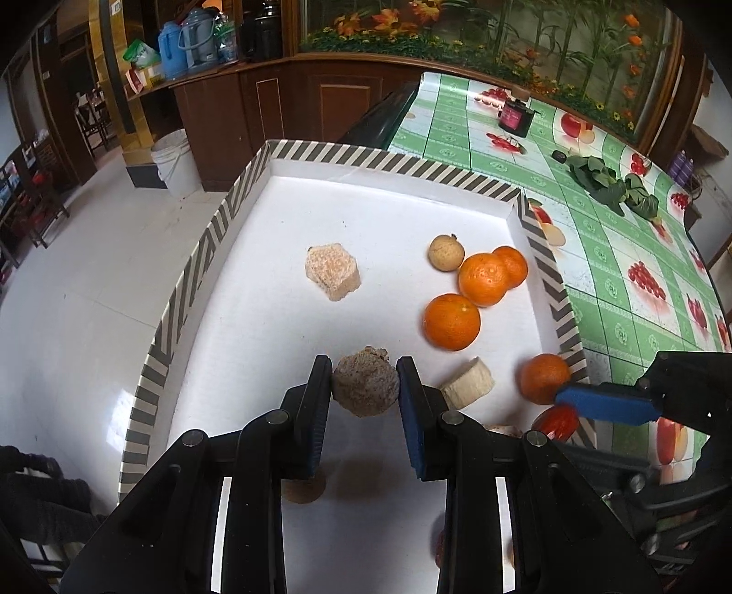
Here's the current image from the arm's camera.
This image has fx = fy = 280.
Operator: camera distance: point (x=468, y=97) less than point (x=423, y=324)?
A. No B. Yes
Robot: A. No
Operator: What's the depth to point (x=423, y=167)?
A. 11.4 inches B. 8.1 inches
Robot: B. 8.1 inches
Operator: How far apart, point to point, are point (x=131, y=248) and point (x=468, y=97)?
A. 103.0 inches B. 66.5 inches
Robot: B. 66.5 inches
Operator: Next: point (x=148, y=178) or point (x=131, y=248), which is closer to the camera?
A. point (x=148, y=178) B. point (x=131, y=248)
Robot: B. point (x=131, y=248)
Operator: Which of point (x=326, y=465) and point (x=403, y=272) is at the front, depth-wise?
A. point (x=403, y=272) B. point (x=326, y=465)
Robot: B. point (x=326, y=465)
